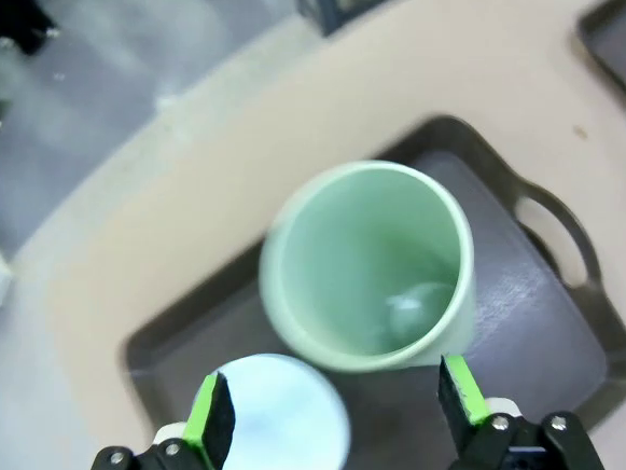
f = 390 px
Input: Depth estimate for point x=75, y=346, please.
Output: Approximately 0.343 m.
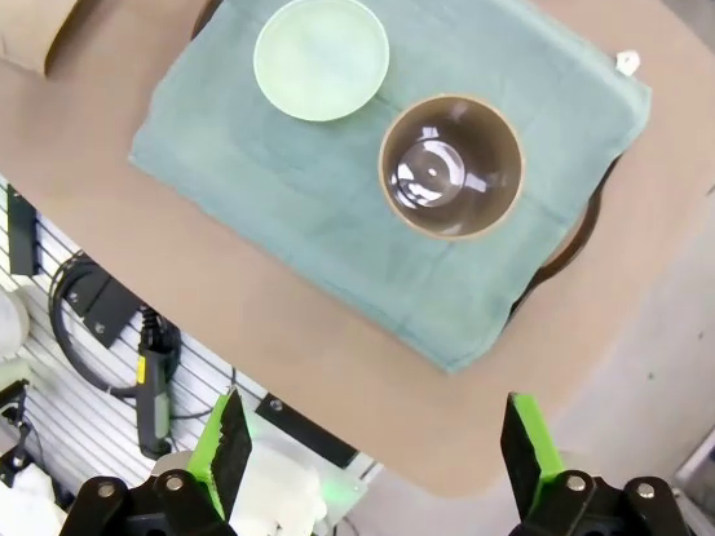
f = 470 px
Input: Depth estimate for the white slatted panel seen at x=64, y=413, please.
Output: Approximately 0.674 m.
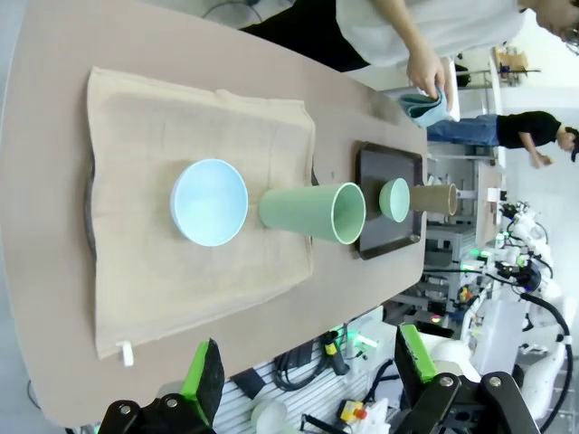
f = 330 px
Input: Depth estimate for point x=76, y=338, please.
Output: Approximately 0.352 m.
